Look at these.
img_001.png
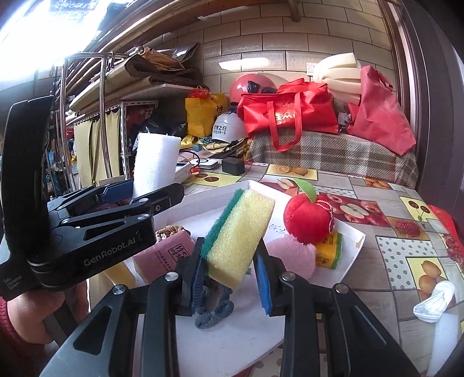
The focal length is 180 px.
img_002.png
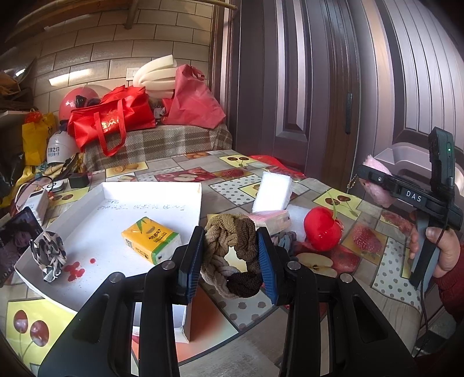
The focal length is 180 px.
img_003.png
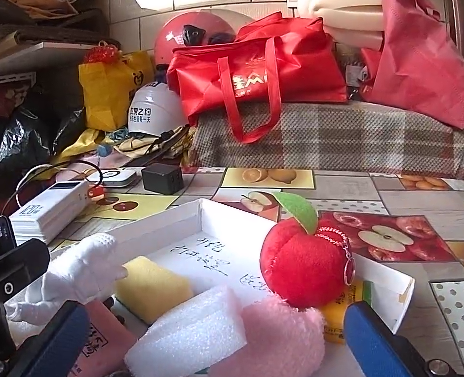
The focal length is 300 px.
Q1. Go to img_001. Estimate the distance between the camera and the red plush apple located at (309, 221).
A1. About 187 mm.

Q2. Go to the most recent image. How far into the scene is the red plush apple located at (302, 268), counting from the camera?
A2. About 173 mm.

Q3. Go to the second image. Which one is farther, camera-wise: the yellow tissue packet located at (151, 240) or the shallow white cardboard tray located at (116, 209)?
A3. The shallow white cardboard tray.

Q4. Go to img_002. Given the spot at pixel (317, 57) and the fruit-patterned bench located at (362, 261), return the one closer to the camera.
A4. The fruit-patterned bench located at (362, 261).

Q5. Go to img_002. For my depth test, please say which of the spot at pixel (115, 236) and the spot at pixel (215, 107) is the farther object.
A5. The spot at pixel (215, 107).

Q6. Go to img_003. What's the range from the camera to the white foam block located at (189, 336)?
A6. About 111 mm.

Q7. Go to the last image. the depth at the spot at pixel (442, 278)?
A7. About 244 mm.

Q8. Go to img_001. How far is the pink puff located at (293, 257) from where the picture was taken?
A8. About 164 mm.

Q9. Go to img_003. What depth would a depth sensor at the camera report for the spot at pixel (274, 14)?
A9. About 667 mm.

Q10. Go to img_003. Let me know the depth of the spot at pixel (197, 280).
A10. About 266 mm.

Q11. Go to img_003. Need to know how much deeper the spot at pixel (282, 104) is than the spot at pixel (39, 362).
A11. About 594 mm.

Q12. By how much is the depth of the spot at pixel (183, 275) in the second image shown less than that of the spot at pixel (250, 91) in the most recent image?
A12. 559 mm.

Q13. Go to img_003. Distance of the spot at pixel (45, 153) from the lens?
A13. About 830 mm.

